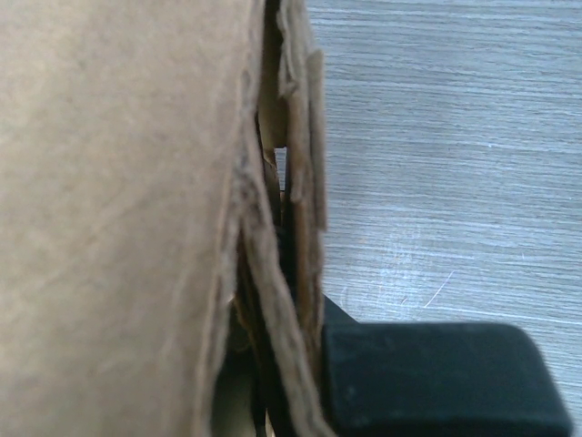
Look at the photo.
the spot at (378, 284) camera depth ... 21.5cm
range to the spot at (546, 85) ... 19.4cm
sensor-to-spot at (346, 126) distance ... 20.6cm
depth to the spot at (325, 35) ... 20.2cm
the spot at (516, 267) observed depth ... 20.6cm
